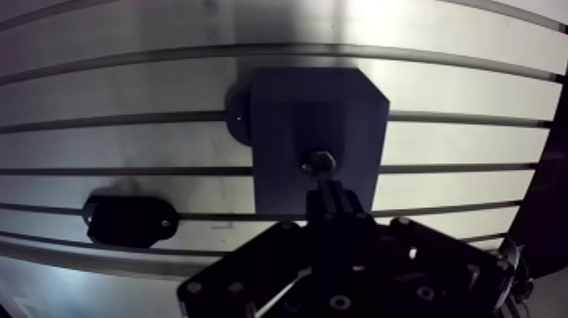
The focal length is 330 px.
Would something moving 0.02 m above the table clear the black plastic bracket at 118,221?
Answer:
no
